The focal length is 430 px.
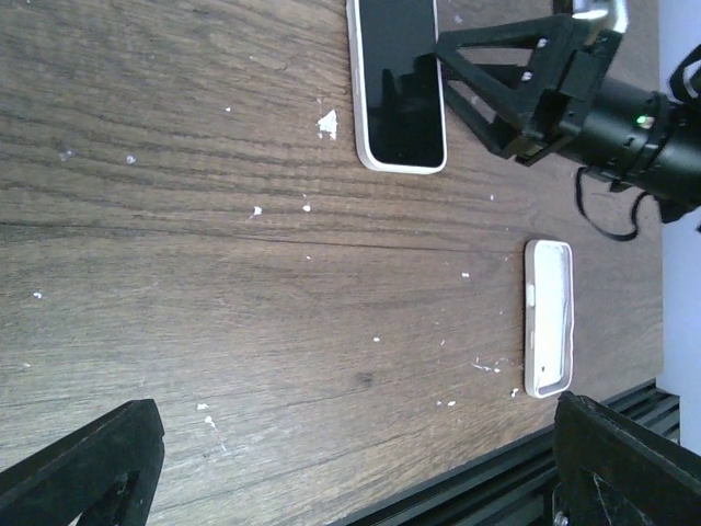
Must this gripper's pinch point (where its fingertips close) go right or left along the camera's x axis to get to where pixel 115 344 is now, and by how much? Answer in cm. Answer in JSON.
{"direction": "left", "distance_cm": 11.3}

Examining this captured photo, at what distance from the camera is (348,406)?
0.282 metres

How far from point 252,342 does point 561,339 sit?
0.339 metres

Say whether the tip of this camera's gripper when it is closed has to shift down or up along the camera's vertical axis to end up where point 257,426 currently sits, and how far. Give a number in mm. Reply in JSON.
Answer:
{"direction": "down", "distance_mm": 56}

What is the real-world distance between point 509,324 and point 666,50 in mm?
616

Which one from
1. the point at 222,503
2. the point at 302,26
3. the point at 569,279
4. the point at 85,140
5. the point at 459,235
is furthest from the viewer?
the point at 569,279

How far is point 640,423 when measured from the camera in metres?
0.581

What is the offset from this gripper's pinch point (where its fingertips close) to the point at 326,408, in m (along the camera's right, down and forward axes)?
(-0.018, 0.055, 0.176)

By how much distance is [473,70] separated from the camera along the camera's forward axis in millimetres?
273

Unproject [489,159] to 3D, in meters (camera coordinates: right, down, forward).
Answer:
(0.119, -0.095, 0.379)

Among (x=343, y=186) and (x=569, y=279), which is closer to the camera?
(x=343, y=186)

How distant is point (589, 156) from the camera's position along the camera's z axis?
281 mm

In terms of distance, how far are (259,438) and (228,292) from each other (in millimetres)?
86

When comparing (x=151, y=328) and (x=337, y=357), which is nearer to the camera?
(x=151, y=328)

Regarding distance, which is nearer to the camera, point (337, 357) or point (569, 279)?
point (337, 357)

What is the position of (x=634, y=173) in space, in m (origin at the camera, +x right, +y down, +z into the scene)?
(0.183, -0.061, 0.277)

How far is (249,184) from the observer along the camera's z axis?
242 millimetres

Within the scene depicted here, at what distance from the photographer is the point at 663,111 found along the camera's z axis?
0.262m

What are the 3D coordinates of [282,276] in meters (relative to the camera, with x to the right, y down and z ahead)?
(-0.043, 0.006, 0.254)

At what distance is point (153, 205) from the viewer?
211 millimetres

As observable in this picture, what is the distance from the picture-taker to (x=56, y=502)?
6.4cm

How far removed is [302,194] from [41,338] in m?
0.151

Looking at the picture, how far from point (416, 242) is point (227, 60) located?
0.175 metres

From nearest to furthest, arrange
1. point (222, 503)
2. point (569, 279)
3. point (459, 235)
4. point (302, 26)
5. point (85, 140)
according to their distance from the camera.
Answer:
point (85, 140), point (222, 503), point (302, 26), point (459, 235), point (569, 279)

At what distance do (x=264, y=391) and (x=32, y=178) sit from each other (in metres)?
0.153

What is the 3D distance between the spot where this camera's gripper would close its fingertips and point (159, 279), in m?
0.154

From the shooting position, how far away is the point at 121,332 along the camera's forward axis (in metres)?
0.201
